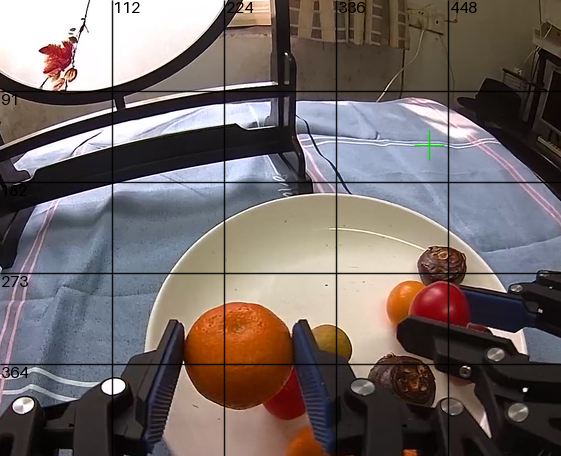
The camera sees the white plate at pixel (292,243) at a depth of 25 cm.
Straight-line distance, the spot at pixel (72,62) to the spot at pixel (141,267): 21 cm.
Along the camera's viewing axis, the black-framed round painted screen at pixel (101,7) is 19 cm out.
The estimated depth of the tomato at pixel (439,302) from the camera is 15 cm.
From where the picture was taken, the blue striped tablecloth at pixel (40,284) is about 22 cm away.
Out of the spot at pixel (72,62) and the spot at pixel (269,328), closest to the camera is the spot at pixel (269,328).
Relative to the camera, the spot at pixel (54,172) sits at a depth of 27 cm.
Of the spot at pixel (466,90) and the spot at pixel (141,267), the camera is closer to the spot at pixel (141,267).
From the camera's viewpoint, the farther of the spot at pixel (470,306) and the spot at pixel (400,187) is the spot at pixel (400,187).
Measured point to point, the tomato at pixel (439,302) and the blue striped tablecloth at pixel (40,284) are 31 cm apart.
